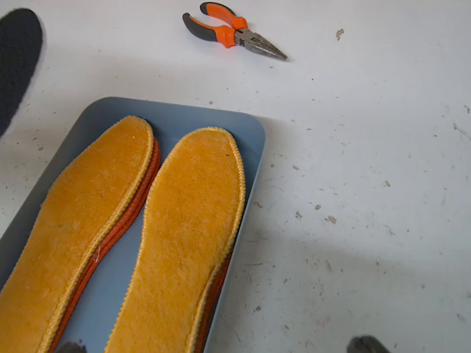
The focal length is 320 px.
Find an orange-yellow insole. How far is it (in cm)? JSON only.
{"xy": [193, 207], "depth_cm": 25.0}
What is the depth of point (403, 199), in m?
0.257
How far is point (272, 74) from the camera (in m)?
0.359
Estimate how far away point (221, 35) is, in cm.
38.4
